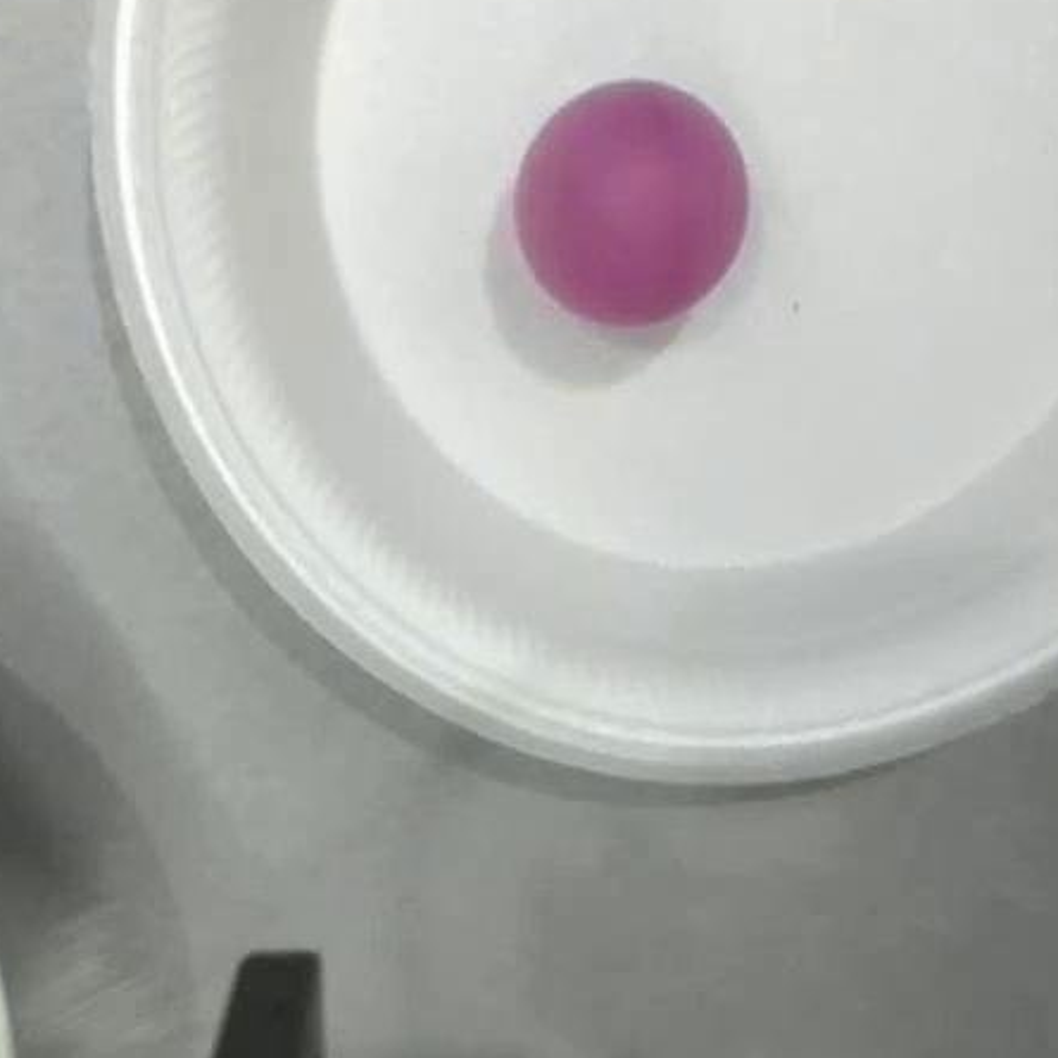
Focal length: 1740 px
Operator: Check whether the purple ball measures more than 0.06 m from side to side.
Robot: nope
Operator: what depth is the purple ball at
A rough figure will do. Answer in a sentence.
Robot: In this image, the depth of the purple ball is roughly 0.28 m.
